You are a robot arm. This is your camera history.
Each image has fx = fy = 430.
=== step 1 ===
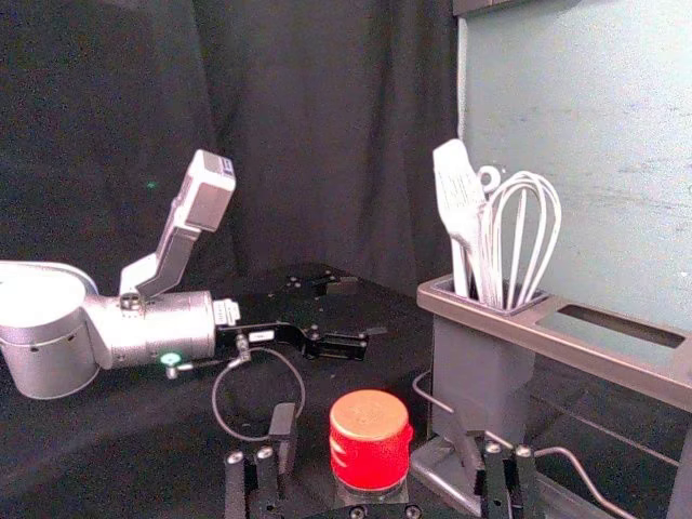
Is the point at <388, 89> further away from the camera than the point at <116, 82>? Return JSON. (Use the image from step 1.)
{"answer": true}
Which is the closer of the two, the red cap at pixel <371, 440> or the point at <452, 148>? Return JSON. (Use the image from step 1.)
{"answer": "red cap at pixel <371, 440>"}
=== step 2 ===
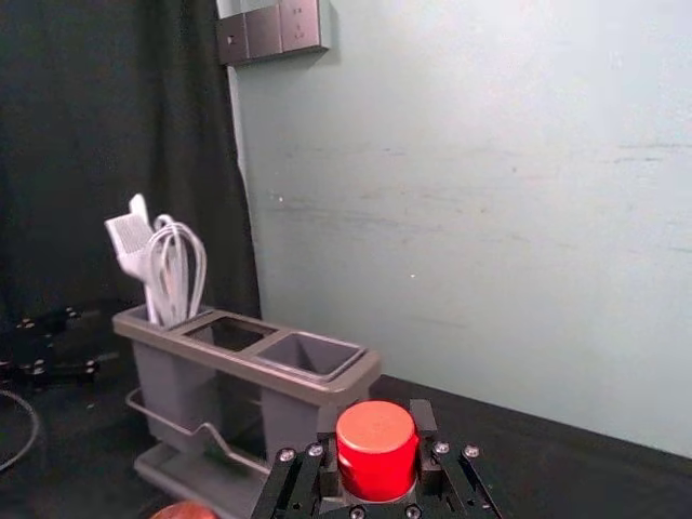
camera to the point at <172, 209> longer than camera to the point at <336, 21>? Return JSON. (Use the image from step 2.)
{"answer": true}
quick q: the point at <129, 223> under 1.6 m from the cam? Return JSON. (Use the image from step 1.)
{"answer": true}
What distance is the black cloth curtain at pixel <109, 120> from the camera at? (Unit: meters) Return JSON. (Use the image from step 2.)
{"answer_m": 0.813}
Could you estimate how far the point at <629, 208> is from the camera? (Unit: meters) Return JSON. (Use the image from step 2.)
{"answer_m": 0.628}
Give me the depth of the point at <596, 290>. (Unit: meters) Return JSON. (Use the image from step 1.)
{"answer_m": 0.761}
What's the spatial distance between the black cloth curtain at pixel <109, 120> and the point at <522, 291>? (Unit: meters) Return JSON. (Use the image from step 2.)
{"answer_m": 0.833}
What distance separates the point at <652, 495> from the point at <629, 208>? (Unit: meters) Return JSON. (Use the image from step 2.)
{"answer_m": 0.417}
